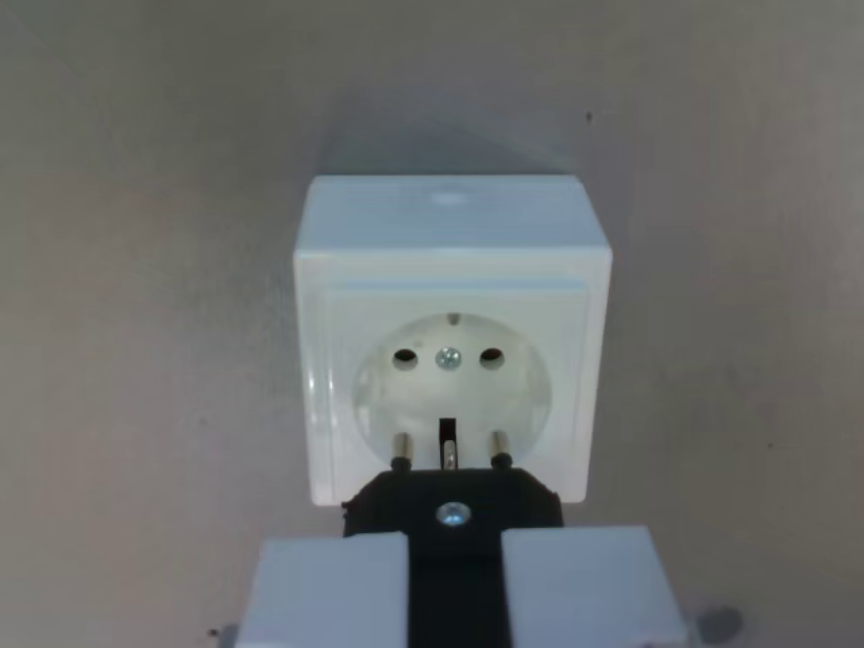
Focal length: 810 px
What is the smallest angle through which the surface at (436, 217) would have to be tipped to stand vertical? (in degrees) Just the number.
1
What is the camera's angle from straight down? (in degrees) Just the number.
27
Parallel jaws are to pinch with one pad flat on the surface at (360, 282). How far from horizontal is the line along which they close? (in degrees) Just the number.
72
